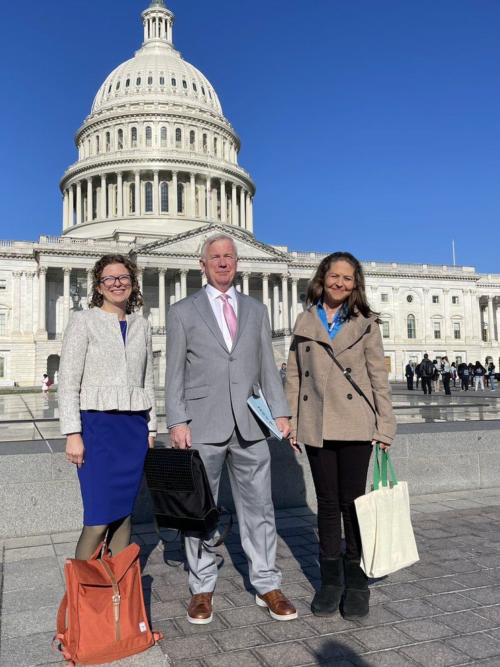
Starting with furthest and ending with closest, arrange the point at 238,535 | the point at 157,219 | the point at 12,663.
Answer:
the point at 157,219
the point at 238,535
the point at 12,663

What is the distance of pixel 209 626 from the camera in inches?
163

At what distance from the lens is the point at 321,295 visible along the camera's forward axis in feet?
15.7

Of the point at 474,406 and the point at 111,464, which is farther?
the point at 474,406

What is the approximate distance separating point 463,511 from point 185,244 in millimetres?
55580

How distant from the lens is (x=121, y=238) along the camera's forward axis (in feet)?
213

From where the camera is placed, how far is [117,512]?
13.3 feet

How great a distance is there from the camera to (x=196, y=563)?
436cm

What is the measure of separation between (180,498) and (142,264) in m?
57.4

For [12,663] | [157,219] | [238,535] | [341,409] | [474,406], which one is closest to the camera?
[12,663]

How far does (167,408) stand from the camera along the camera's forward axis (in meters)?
4.36

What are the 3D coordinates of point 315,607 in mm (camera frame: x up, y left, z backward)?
(-1906, -456, -4319)

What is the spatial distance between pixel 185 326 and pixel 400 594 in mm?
2613

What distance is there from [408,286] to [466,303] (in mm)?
8562

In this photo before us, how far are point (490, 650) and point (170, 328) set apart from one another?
2.87 meters

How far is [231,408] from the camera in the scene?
14.4 ft

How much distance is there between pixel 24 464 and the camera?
21.3ft

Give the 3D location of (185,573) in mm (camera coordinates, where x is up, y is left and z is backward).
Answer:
(-2077, 560, -5339)

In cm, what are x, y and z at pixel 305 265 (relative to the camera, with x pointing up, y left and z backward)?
(757, -611, -6867)

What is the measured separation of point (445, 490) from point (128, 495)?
18.9ft

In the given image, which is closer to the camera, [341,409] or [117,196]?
[341,409]

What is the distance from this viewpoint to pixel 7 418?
1419 centimetres

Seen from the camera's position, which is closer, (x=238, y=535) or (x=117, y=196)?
(x=238, y=535)
